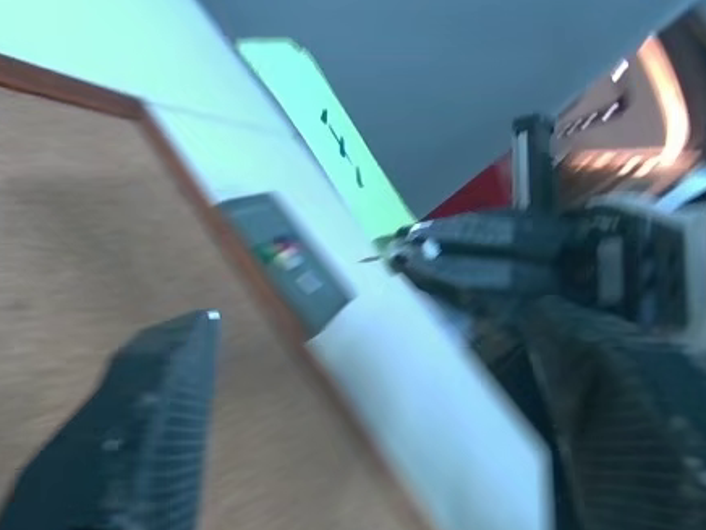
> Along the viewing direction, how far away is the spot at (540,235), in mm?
209 mm
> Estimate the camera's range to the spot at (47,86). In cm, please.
25.7 cm
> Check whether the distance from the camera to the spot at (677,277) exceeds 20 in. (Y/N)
N
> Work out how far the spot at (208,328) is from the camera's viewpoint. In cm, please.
9.9 cm
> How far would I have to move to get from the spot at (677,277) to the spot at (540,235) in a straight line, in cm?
4.5 cm
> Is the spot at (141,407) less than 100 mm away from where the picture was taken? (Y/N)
Y
